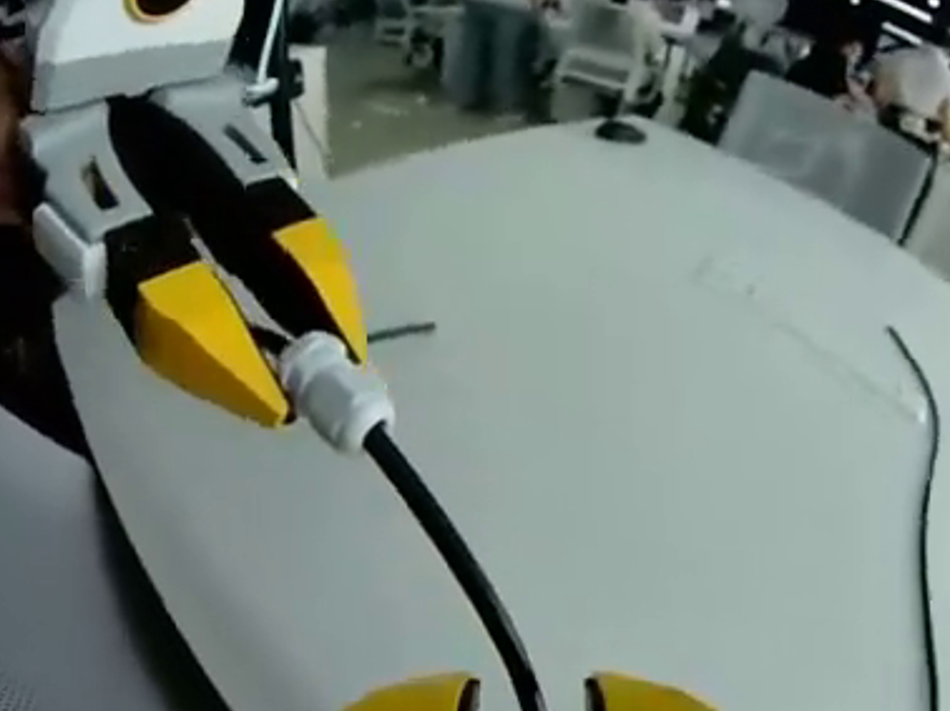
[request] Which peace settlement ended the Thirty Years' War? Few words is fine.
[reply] The Peace of Westphalia
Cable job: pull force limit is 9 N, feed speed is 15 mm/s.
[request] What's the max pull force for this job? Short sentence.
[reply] The pull force limit is 9 N.
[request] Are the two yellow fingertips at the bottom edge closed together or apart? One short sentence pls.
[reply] They're apart, with a gap between them.
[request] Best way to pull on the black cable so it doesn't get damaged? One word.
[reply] Gently
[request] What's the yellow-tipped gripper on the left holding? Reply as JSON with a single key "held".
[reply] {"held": "white plastic cable fitting"}
